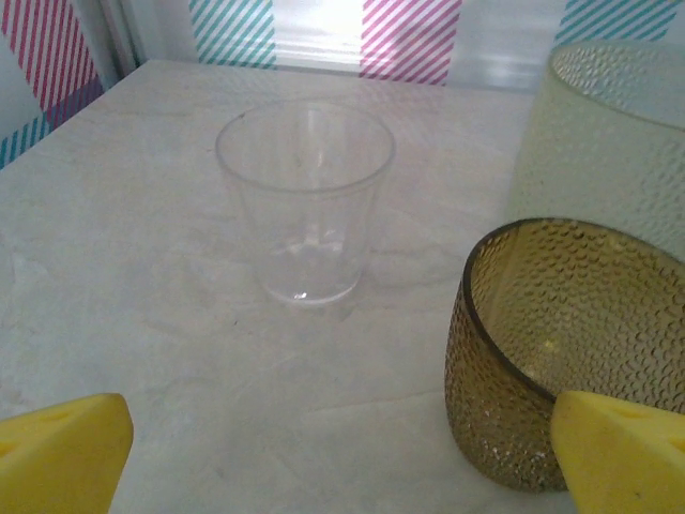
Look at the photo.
With respect to the fingers, the amber cup at (567, 364) is located on the right.
